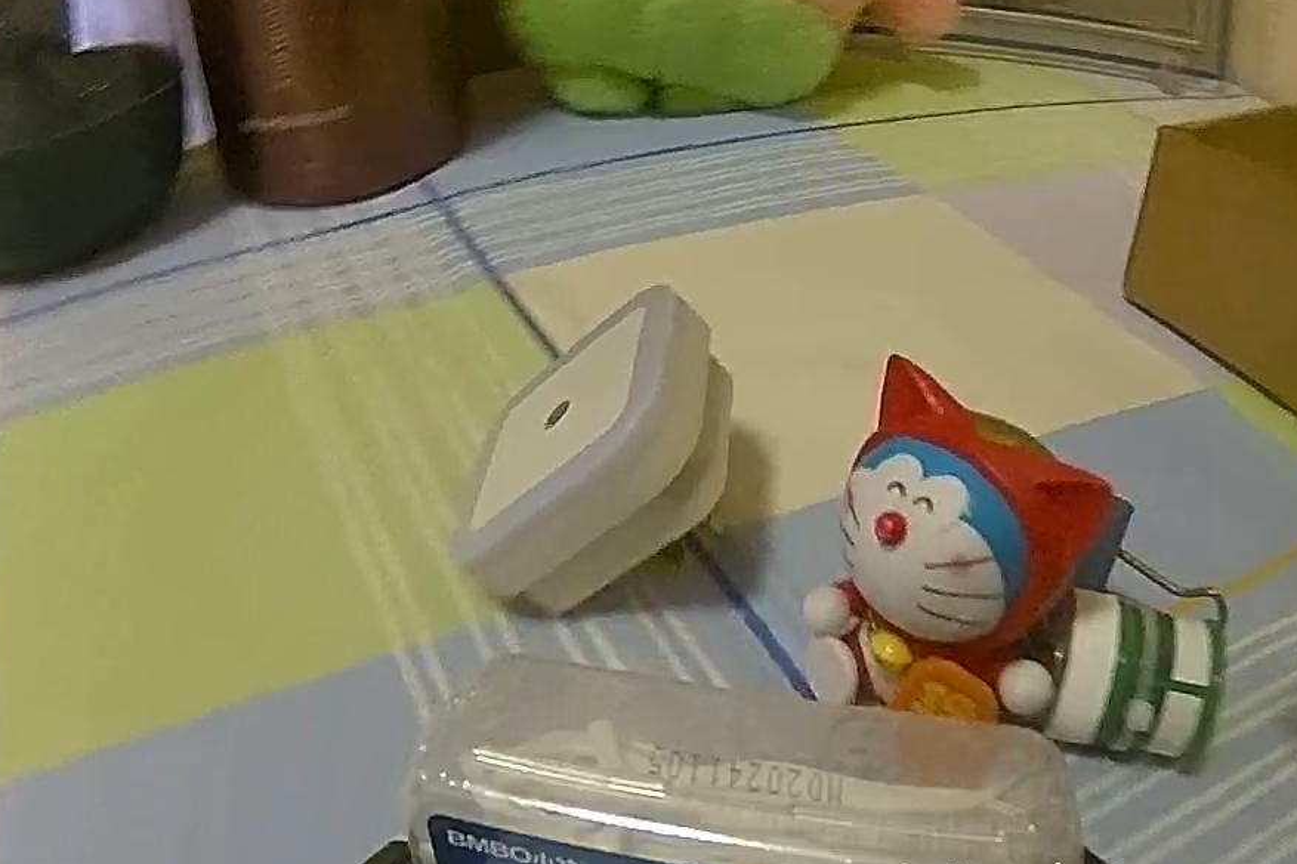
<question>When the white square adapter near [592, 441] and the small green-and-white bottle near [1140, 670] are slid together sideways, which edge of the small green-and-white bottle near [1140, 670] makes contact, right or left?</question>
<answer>left</answer>
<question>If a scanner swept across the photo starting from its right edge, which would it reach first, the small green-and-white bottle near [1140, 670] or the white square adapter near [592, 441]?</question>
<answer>the small green-and-white bottle</answer>
